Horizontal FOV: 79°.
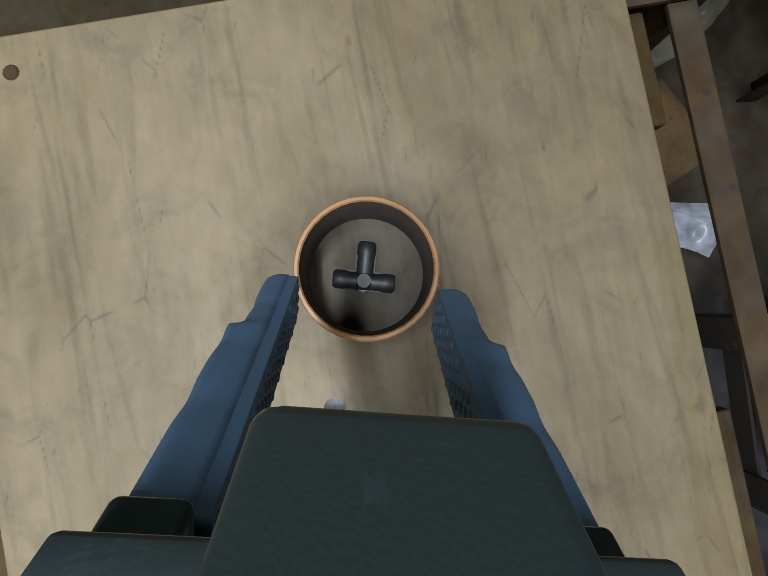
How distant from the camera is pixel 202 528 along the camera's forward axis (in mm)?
72

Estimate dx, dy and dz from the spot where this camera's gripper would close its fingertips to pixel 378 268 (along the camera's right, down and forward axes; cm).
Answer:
(0.3, -1.7, 11.7)

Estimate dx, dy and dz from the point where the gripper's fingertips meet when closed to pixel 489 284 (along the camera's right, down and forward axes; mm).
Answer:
(71, -8, 119)

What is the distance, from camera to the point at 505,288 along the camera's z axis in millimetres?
288

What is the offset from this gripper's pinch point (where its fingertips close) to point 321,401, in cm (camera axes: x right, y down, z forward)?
(-3.2, 6.3, 11.2)

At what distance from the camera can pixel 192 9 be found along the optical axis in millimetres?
288

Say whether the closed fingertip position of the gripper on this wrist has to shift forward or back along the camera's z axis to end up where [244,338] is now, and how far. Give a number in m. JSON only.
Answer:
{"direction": "back", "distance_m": 0.048}

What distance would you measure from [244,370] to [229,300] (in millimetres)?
185

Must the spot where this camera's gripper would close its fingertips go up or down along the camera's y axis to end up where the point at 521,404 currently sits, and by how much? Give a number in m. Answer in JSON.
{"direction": "down", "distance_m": 0.021}

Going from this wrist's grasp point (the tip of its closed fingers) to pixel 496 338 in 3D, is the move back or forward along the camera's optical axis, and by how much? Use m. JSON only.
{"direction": "forward", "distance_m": 0.118}

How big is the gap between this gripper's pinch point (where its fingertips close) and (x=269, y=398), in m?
0.06

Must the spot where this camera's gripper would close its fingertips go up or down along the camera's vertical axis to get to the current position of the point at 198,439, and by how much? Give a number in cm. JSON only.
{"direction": "down", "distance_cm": 2.2}

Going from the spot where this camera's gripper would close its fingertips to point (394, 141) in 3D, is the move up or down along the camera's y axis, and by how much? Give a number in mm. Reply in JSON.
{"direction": "up", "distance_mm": 96}

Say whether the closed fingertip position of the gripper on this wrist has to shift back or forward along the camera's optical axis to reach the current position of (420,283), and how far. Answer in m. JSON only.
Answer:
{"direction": "forward", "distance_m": 0.117}

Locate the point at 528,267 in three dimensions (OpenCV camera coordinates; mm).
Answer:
(90, -13, 289)

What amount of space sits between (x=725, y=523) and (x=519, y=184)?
0.24 metres

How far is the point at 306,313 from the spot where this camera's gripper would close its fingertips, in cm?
12.1

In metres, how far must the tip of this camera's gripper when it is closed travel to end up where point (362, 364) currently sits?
0.12

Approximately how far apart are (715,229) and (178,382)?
14.39 inches

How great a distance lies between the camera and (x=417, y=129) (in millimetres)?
290
